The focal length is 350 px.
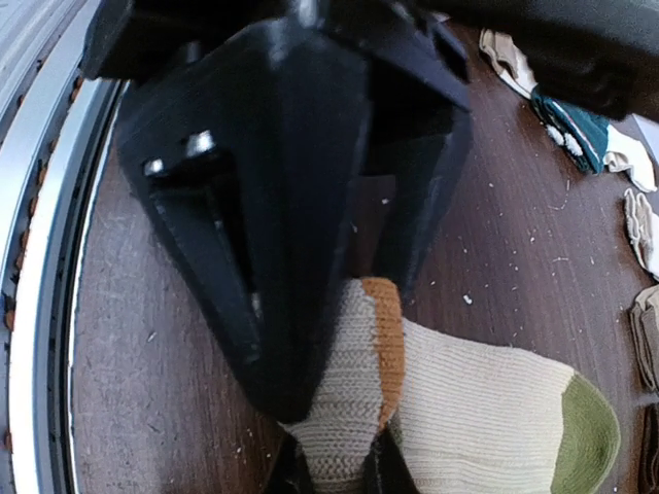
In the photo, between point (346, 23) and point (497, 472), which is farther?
point (497, 472)

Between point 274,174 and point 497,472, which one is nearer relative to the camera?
point 274,174

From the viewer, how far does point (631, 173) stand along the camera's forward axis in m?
0.289

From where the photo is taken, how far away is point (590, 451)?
12.2 centimetres

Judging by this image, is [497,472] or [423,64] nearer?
[423,64]

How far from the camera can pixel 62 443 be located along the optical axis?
0.250ft

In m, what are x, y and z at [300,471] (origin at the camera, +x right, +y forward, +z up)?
(-0.008, 0.065, -0.050)

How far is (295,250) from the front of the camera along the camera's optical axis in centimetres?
5.1

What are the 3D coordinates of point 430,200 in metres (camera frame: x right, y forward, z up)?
(0.026, 0.091, 0.012)

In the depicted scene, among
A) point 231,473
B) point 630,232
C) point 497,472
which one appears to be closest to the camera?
point 231,473

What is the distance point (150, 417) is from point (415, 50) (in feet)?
0.400

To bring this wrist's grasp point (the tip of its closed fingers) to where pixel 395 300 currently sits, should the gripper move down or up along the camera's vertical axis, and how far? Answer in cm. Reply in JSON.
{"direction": "up", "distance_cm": 4.2}

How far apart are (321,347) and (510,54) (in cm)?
31.6

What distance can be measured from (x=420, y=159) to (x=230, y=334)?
67 millimetres

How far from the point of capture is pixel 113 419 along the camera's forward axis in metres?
0.085

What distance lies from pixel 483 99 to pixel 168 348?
243mm

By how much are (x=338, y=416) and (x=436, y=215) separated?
0.189 ft

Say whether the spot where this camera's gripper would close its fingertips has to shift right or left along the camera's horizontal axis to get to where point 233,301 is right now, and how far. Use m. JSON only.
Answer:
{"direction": "left", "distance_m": 0.023}

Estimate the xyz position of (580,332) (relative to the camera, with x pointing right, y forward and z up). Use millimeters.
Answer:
(145, 168, -52)

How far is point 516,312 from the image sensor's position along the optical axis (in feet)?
0.508

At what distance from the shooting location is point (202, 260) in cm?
7.3

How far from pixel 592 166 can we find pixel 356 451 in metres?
0.284

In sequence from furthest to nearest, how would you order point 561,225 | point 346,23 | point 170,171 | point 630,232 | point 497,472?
point 630,232
point 561,225
point 497,472
point 170,171
point 346,23

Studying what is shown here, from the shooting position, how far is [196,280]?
0.239 feet

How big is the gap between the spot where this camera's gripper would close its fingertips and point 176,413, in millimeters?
51

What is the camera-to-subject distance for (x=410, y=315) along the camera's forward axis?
0.134 meters

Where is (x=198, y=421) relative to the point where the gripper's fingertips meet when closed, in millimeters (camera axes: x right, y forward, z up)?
(-44, 2, 0)
